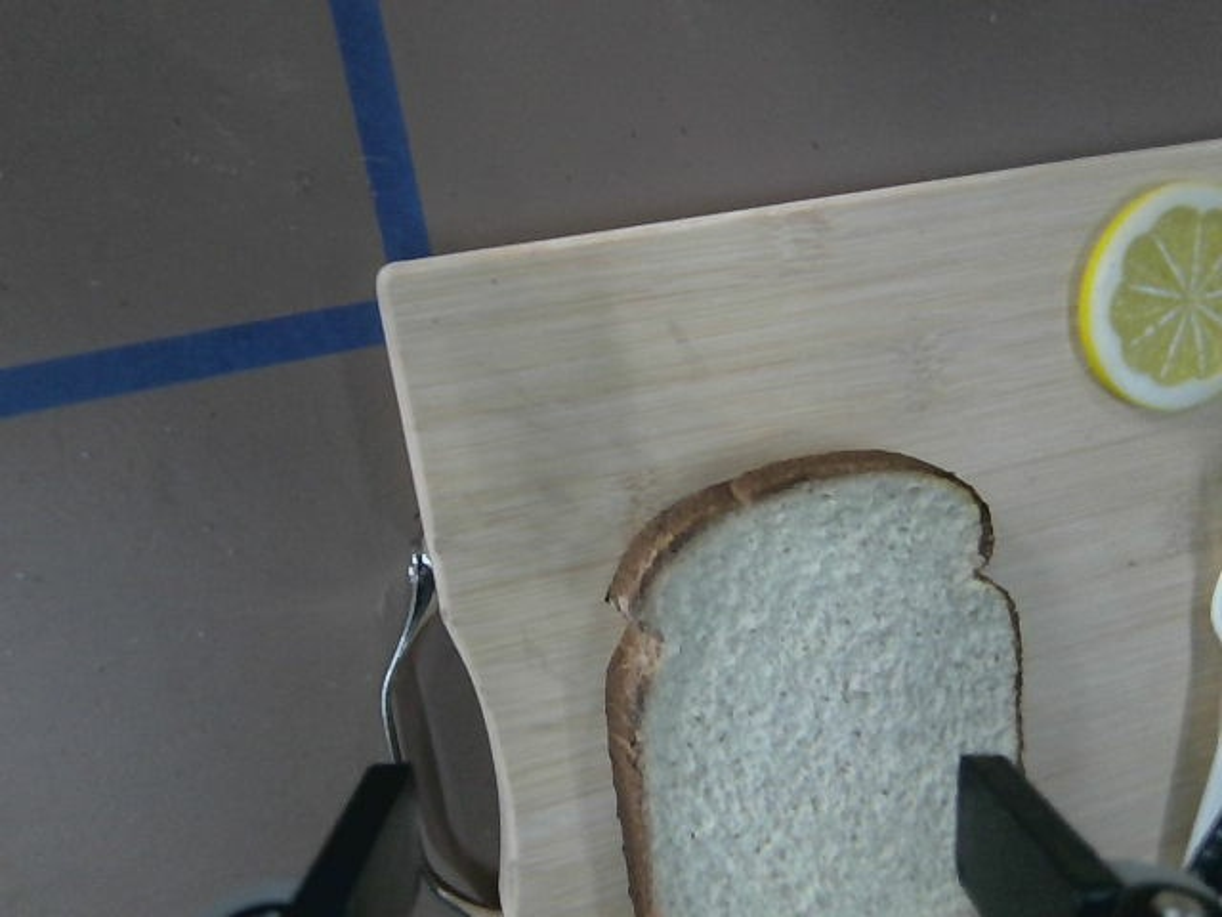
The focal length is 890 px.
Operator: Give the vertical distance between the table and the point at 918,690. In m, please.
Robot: 0.02 m
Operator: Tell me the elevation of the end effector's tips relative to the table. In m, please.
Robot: 0.07 m
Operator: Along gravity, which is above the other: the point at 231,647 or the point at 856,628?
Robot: The point at 856,628
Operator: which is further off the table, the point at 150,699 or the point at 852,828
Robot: The point at 852,828
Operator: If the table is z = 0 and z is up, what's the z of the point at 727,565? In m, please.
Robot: 0.02 m
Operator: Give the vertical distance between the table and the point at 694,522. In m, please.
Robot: 0.02 m
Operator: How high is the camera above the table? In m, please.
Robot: 0.21 m
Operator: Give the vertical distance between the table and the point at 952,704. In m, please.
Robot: 0.02 m
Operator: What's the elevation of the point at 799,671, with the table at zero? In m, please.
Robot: 0.02 m
